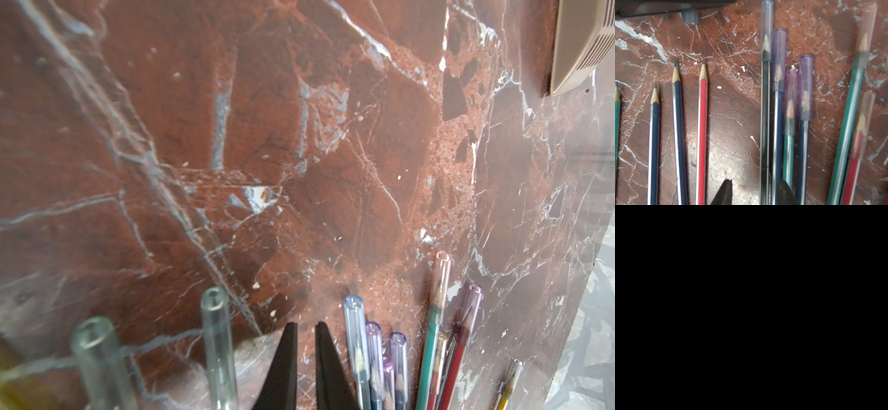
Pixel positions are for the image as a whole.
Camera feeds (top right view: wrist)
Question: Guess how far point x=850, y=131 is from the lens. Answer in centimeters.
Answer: 11.1 cm

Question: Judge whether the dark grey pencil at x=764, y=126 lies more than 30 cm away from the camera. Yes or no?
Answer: no

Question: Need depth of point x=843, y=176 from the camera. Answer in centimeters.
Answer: 11.4 cm

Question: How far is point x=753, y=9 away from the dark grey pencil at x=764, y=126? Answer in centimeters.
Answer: 9.3 cm

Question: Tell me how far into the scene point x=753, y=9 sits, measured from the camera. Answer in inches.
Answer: 5.2 in

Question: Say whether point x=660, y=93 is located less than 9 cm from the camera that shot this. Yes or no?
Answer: no

